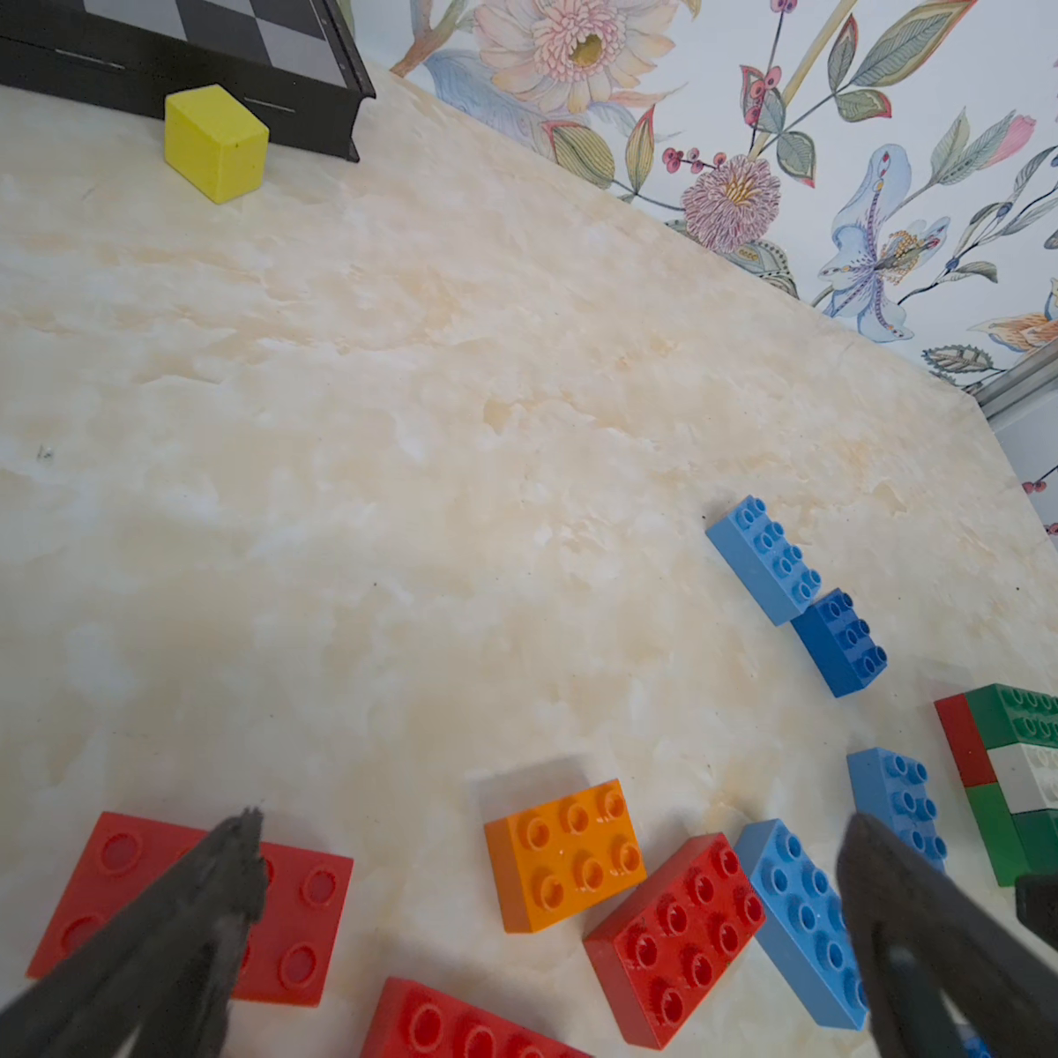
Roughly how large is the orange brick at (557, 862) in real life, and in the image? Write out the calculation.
Physical span: about 4.9 cm
Edges: (495, 883), (635, 836)
Span in the image = sqrt((635 - 495)^2 + (883 - 836)^2) = 148 px
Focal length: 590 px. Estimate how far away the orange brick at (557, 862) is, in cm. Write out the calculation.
Depth = focal length * physical span / span in the image = 590 * 4.9 / 148 = 19.5 cm
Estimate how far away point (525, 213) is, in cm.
40.1
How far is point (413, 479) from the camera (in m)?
0.26
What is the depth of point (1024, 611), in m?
0.49
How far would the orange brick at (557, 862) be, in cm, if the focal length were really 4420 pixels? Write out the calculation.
Depth = focal length * physical span / span in the image = 4420 * 4.9 / 148 = 146.3 cm
